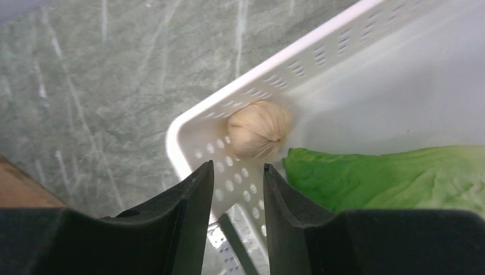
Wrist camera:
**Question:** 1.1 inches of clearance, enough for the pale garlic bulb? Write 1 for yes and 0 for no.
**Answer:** 0

